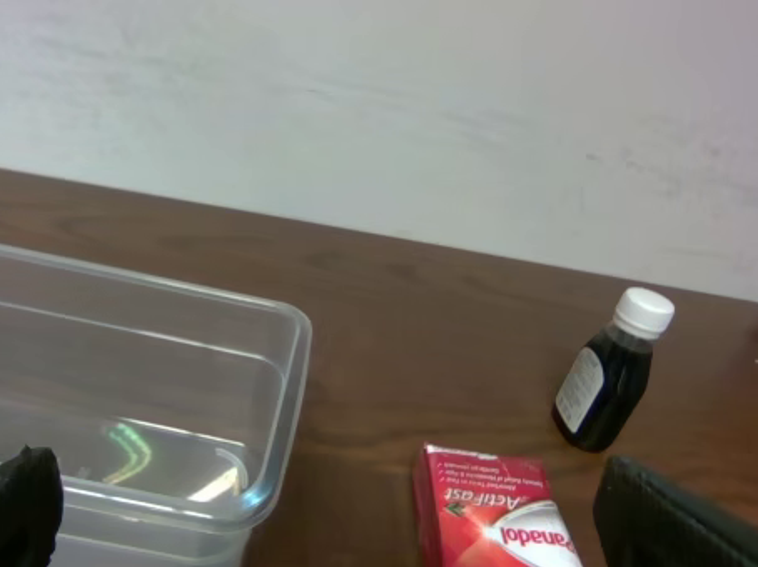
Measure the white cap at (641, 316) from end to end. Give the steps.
Physical span ≈ 2.9 cm
Opposite edges: (632, 334), (653, 293)
Apparent span = √((653 - 632)² + (334 - 293)²) = 46 px
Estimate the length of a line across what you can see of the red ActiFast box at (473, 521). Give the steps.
Physical span ≈ 6.9 cm
Opposite edges: (419, 521), (561, 521)
Apparent span = 561 - 419 = 142 px
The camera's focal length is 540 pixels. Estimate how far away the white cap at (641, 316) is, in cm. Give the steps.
Depth = focal length × physical span / apparent span = 540 × 2.9 / 46 = 34.0 cm
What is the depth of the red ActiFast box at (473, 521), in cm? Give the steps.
Depth = focal length × physical span / apparent span = 540 × 6.9 / 142 = 26.2 cm
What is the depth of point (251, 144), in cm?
57.0
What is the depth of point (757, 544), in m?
0.066
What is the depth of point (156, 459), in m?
0.298
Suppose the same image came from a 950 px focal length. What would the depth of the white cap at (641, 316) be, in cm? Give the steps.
Depth = focal length × physical span / apparent span = 950 × 2.9 / 46 = 59.9 cm
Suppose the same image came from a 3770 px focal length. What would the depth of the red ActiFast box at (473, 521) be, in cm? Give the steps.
Depth = focal length × physical span / apparent span = 3770 × 6.9 / 142 = 183.2 cm
